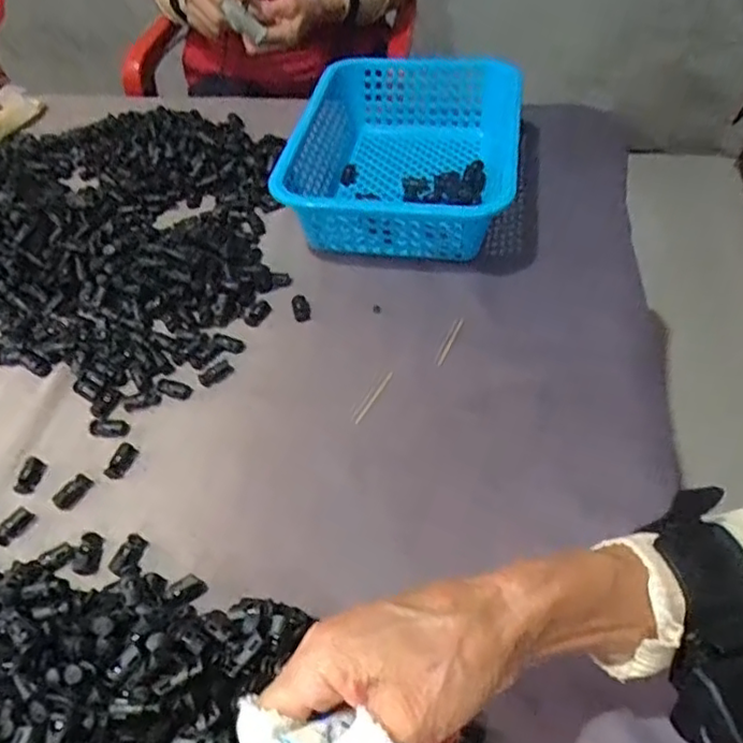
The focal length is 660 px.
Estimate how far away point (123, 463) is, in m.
0.49
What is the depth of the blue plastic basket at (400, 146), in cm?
67.8
